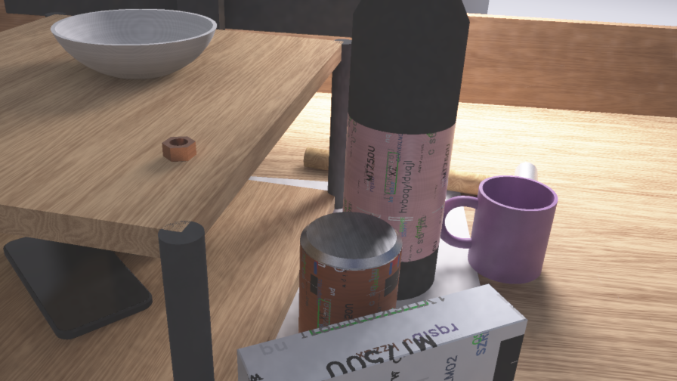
which of the phone at pixel (76, 284) and the spot at (328, 304) does the camera see from farther away
The phone at pixel (76, 284).
What's the depth of the mug at pixel (506, 230) in this frame? I need it in mm.
544 millimeters.
Camera distance of the bowl at pixel (134, 33)? I need it in mm.
528 millimeters.
In the actual world, the nut at pixel (179, 149) is how far from the mug at pixel (506, 230)? I need it in mm.
315 millimeters.
